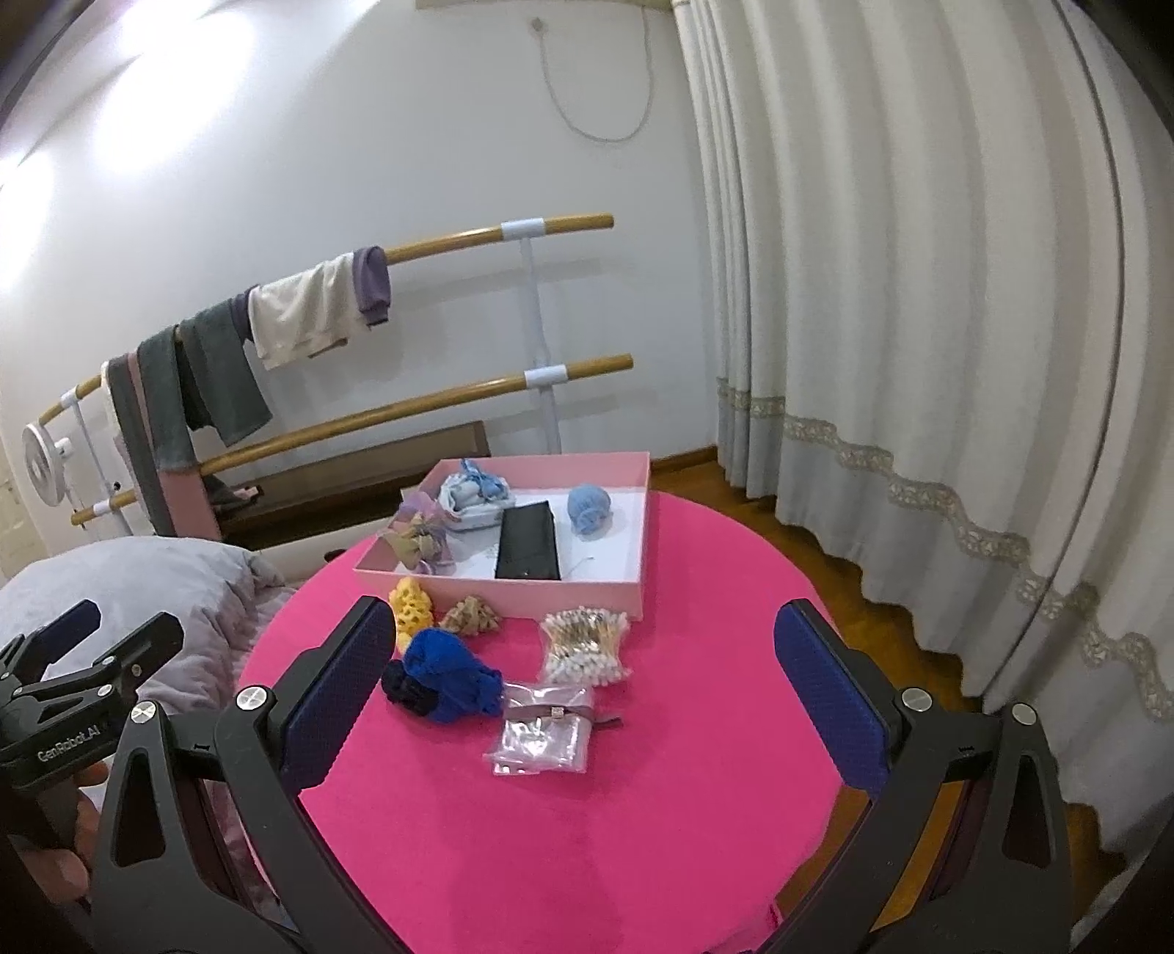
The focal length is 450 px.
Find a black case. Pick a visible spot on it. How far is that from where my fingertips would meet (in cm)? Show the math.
Where the fingertips would meet: at (585, 598), depth: about 12.9 cm
Black case: at (527, 555), depth: about 43.2 cm
Forward = object depth - fingertip depth = 43.2 - 12.9 = 30.3 cm
Right of the fingertips: about -5.3 cm
Down from the fingertips: about 4.3 cm
Distance = sqrt(forward^2 + right^2 + down^2) = sqrt(30.3^2 + (-5.3)^2 + 4.3^2) = 31.1 cm
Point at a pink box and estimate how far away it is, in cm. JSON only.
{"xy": [601, 568], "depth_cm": 44.4}
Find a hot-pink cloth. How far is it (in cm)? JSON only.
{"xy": [695, 809], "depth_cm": 22.0}
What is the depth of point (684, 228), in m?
1.571
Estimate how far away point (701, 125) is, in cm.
121.9
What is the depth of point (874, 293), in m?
0.893
